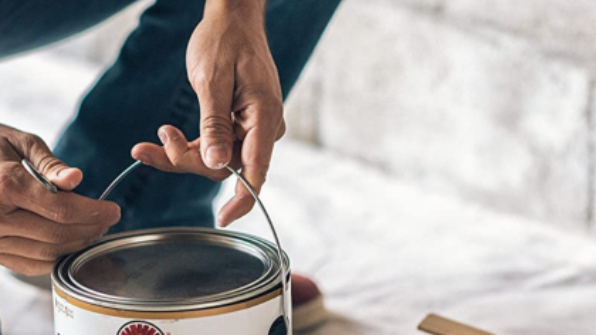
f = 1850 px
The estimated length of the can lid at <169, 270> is 0.16 m.
